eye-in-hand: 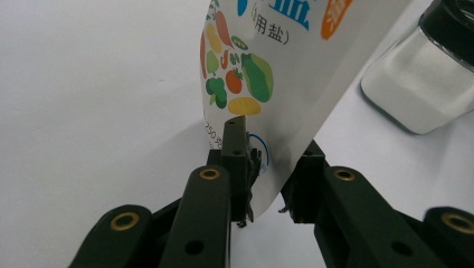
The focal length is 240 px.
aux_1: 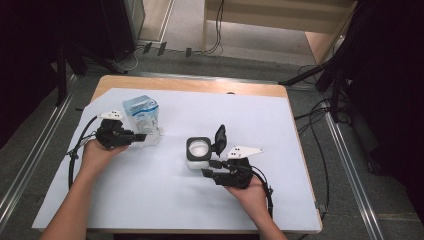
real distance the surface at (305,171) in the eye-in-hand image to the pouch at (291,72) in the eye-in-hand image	3.1 centimeters
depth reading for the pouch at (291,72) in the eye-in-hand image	7.1 centimeters
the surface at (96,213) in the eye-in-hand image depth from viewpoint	11.5 centimeters
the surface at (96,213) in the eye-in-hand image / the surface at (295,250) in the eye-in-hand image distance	10.3 centimeters
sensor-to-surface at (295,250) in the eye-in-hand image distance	13.1 centimeters
